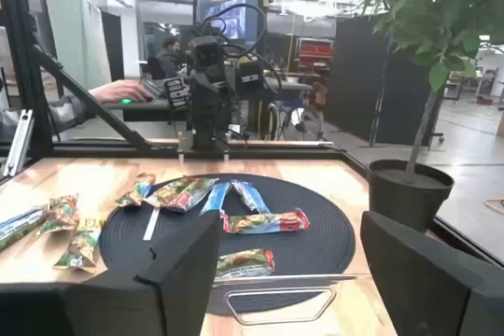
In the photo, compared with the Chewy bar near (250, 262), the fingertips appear higher.
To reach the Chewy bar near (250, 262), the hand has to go left.
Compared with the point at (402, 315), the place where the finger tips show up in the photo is higher.
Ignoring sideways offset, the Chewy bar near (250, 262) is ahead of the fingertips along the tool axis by 0.198 meters.
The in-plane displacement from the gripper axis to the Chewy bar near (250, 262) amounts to 0.027 meters to the left and 0.169 meters down.
